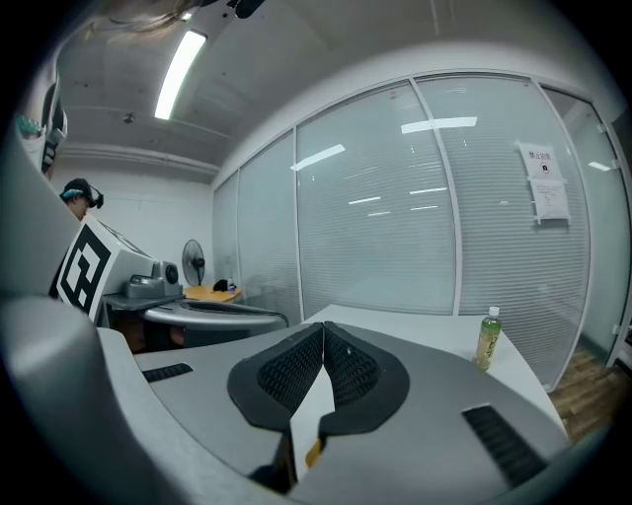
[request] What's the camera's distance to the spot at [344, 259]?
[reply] ~0.985 m
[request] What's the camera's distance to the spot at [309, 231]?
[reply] ~1.137 m
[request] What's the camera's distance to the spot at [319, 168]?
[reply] ~1.069 m
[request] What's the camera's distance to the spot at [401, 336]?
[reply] ~0.555 m
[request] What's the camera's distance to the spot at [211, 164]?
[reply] ~2.117 m
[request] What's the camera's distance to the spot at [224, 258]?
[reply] ~2.029 m
